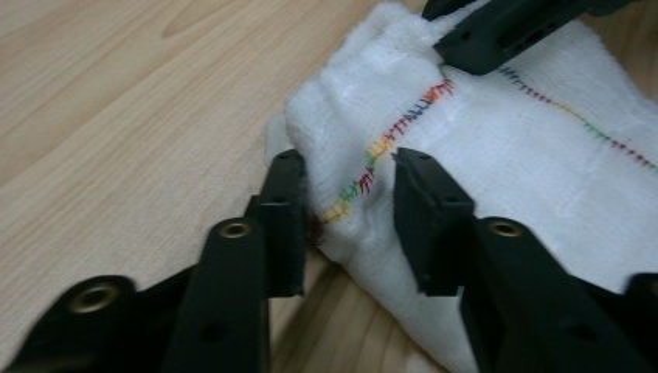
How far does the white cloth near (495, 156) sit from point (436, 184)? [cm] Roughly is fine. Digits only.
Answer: 4
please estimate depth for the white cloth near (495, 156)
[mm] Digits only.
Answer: 101
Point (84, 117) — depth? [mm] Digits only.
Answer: 116
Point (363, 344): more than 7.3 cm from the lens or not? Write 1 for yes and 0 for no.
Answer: 1
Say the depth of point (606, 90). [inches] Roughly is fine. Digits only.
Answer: 5
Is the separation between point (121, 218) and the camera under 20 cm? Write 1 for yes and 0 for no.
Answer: 1
